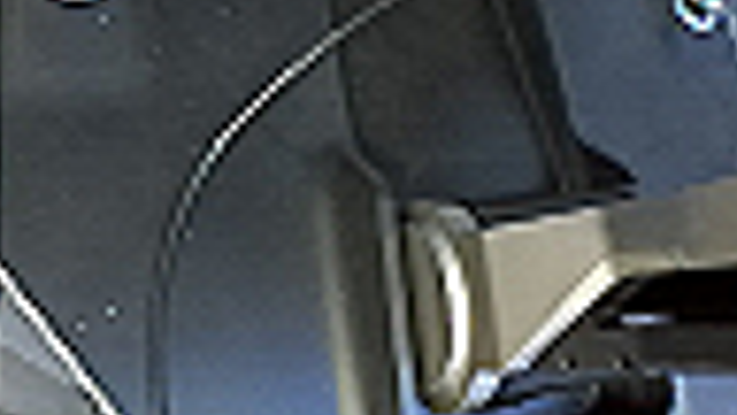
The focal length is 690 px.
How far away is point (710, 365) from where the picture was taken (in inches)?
10.32

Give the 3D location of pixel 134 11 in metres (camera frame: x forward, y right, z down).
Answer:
(0.441, -0.152, -0.127)

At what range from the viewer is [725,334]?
0.256 meters

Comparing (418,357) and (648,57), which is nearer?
(418,357)

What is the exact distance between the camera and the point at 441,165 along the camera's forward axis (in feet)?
1.715

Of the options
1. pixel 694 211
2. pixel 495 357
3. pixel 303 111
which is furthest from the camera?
pixel 303 111

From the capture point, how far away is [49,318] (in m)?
0.373

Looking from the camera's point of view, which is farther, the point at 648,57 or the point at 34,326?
the point at 648,57

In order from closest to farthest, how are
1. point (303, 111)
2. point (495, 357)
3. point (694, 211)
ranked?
point (694, 211), point (495, 357), point (303, 111)

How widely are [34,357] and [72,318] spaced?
0.106 feet

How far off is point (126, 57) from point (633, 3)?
446mm

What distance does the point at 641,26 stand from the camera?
2.026 feet

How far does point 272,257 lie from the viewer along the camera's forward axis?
42.6 centimetres

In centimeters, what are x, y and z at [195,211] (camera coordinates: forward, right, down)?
(41.9, -10.5, 0.2)

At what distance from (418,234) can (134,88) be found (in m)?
0.198

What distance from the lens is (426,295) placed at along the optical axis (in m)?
0.395

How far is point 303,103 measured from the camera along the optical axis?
0.469 m

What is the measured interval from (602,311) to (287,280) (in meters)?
0.195

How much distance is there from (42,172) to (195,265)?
10.2cm

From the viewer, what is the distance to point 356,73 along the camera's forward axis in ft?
1.739

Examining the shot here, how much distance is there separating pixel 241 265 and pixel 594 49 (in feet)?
1.186

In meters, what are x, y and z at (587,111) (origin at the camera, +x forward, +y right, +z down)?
(0.563, 0.178, -0.079)

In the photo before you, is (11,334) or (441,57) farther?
(441,57)
